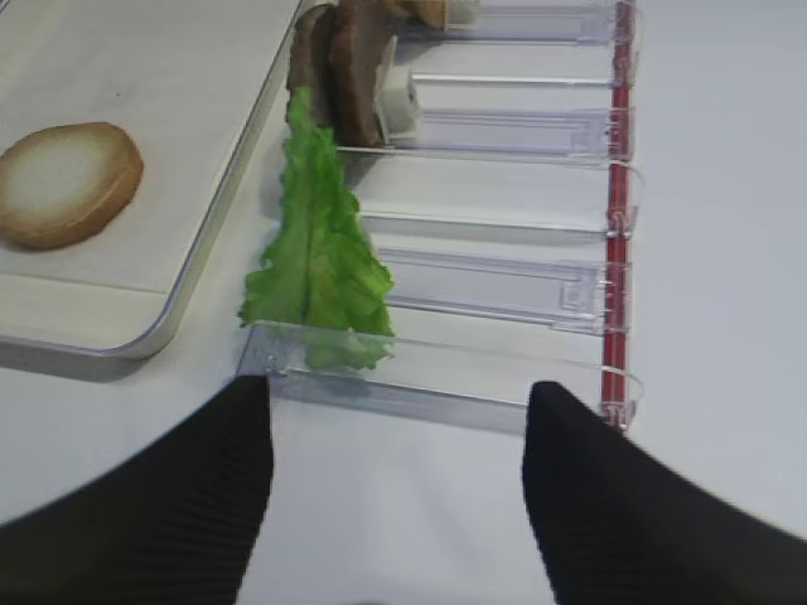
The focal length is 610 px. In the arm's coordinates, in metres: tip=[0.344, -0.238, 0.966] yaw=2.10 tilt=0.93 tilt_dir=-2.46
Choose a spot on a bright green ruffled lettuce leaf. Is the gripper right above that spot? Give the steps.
Bright green ruffled lettuce leaf: pixel (323, 277)
Spot straight below the gripper: (478, 538)
Error right in the image ≈ -0.060 m
Error up in the image ≈ 0.103 m
Image right, in the arm's axes = (cos(yaw), sin(yaw)) = (cos(2.10), sin(2.10)) = (-0.505, 0.863)
Image up, in the arm's axes = (-sin(yaw), cos(yaw)) = (-0.863, -0.505)
Move = error right × image right + error up × image up = -0.060 × (-0.505, 0.863) + 0.103 × (-0.863, -0.505) = (-0.059, -0.104) m
Target = tip + move = (0.344, -0.238) + (-0.059, -0.104) = (0.285, -0.342) m
Length of the move = √((-0.059)² + (-0.104)²) = 0.120 m
Lined up (within 0.02 m)? 0.120 ≥ 0.02, so no
